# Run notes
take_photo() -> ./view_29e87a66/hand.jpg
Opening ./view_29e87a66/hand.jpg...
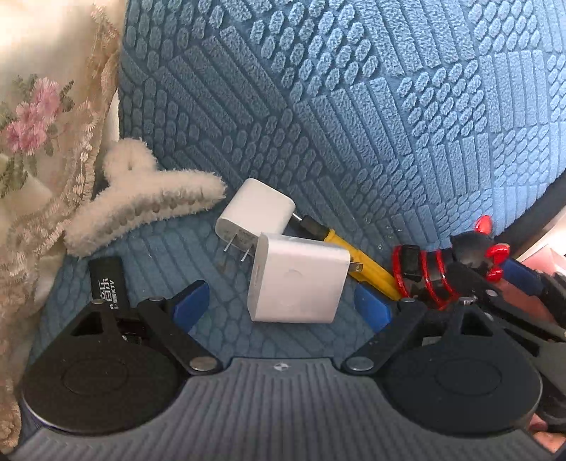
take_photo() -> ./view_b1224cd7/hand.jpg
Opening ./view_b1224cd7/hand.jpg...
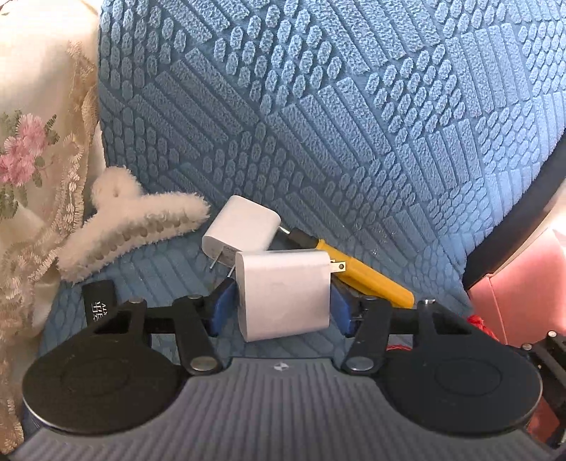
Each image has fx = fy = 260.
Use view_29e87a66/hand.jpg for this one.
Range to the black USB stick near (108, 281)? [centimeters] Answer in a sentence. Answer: The depth at the black USB stick near (108, 281) is 13.2 cm.
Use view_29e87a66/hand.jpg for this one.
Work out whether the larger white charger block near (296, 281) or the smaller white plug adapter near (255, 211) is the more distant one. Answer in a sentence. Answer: Measured from the camera, the farther of the larger white charger block near (296, 281) and the smaller white plug adapter near (255, 211) is the smaller white plug adapter.
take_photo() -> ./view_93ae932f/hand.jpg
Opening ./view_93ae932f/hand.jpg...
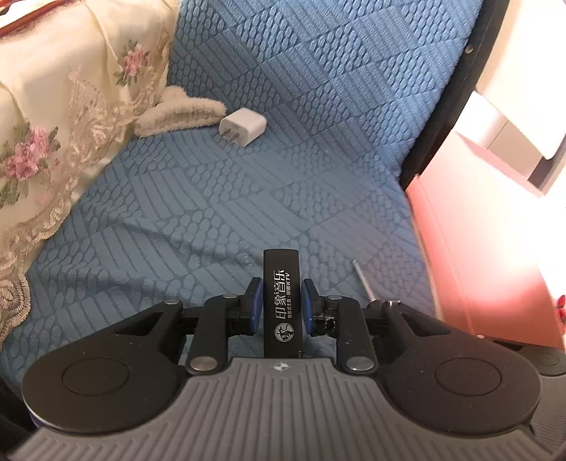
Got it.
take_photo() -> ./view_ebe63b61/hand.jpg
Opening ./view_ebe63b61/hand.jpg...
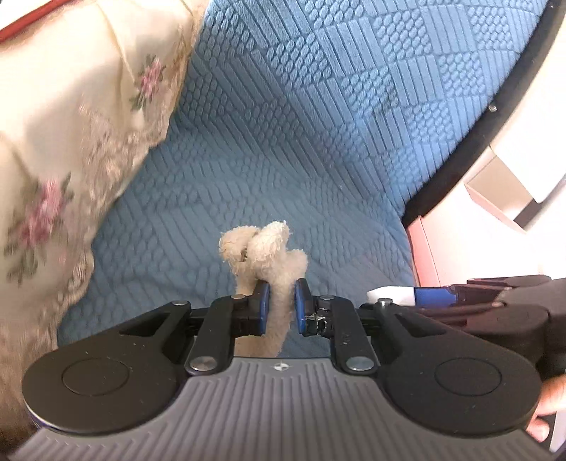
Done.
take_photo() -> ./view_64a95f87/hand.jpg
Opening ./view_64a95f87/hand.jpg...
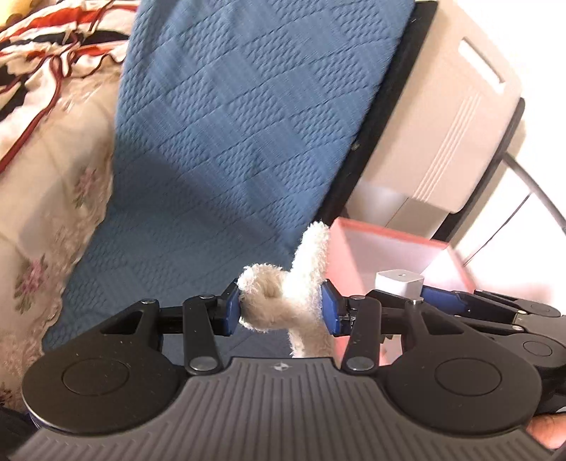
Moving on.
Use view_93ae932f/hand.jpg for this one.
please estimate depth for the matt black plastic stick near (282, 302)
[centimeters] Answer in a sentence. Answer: The range from the camera to the matt black plastic stick near (282, 302) is 12.8 cm.
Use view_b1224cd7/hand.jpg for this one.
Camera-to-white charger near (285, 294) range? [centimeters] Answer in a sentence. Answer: The range from the camera to the white charger near (285, 294) is 12.7 cm.
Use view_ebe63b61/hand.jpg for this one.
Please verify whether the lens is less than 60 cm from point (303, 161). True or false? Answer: true
